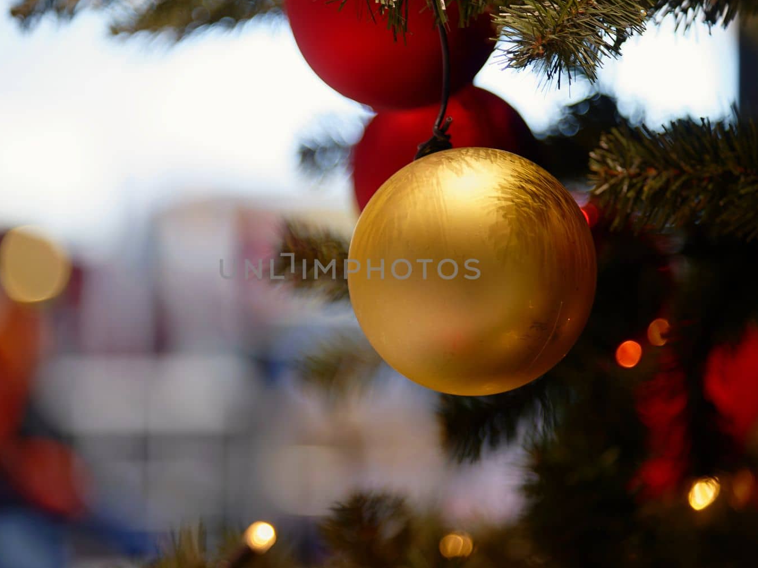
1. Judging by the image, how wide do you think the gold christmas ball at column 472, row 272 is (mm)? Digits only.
81
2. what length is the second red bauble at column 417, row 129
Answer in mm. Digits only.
72
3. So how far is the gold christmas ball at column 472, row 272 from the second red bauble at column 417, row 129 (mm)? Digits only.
115
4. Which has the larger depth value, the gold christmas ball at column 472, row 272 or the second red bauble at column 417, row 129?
second red bauble
